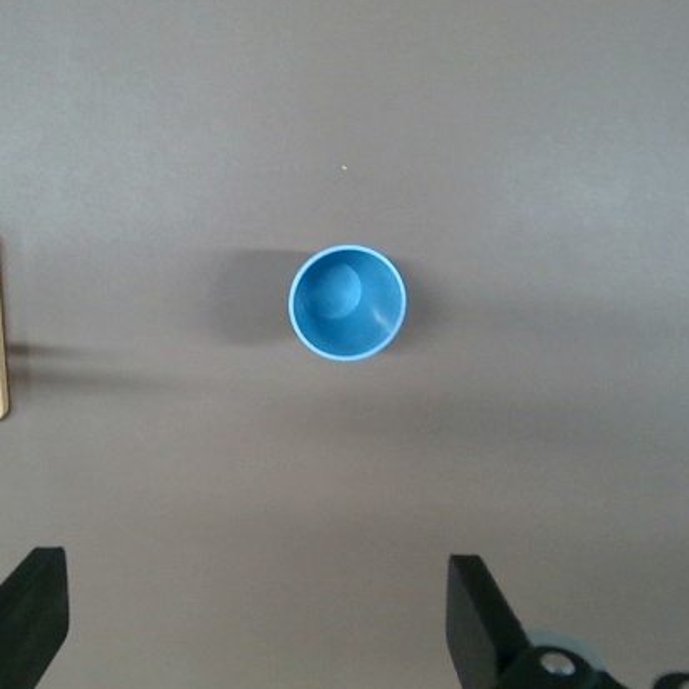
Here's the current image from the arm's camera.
Relative to the end effector, the cup located at <349, 302> falls on the right.
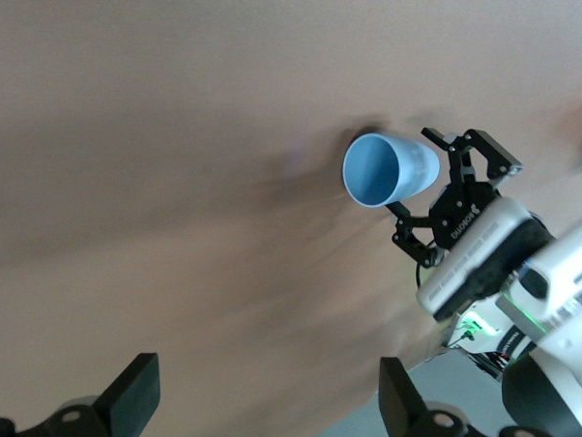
Relative to the end effector, the cup located at <386, 169> falls on the right.
